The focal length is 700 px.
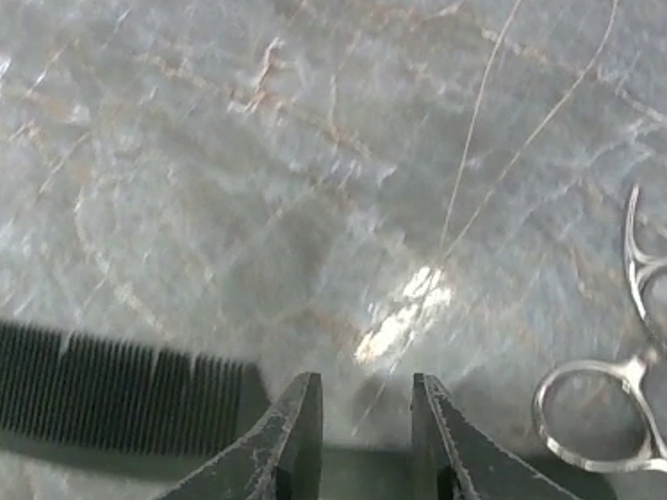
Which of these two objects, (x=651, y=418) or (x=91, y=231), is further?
(x=91, y=231)

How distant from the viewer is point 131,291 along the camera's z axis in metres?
0.196

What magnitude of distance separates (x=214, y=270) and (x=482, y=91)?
84 mm

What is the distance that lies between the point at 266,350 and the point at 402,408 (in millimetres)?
38

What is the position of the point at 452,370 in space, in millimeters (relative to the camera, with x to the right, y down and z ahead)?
(29, 29, 167)

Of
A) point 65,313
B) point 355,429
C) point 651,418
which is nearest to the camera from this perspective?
point 651,418

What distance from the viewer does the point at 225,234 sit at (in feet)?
0.623

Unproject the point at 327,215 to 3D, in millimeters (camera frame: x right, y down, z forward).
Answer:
(-1, -9, 183)

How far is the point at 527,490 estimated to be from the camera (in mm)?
84

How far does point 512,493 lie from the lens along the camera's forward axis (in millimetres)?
83

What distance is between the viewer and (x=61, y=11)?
216 millimetres

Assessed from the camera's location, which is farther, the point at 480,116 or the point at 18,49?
the point at 18,49

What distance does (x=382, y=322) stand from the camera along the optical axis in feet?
0.571

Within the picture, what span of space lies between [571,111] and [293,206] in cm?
7.4

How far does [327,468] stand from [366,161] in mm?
79

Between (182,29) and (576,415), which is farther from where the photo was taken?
(182,29)

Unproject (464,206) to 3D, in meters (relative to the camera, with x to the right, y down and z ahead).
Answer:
(0.033, -0.011, 0.173)

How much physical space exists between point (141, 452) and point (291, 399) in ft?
0.253

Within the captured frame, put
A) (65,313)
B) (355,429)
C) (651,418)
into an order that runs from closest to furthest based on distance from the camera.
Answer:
1. (651,418)
2. (355,429)
3. (65,313)

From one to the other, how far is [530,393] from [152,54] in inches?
5.49

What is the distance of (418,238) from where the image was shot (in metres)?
0.175

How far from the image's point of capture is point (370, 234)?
179mm

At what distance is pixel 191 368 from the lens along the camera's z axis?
18.7 centimetres
